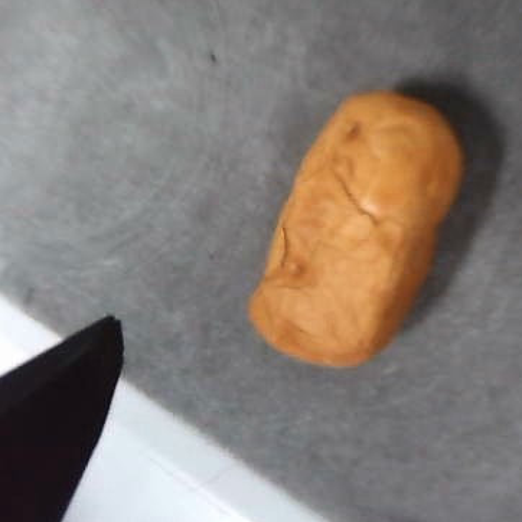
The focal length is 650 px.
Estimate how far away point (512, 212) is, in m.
0.222
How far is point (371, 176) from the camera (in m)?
0.195
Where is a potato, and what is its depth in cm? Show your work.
Pixel: (359, 229)
Edge pixels: (310, 362), (408, 97)
Size in the image = √((408 - 310)² + (362 - 97)²) = 283 px
Actual size ≈ 9.0 cm
Depth = focal length · actual size / size in the image = 650 · 9.0 / 283 = 20.7 cm
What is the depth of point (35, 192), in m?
0.303
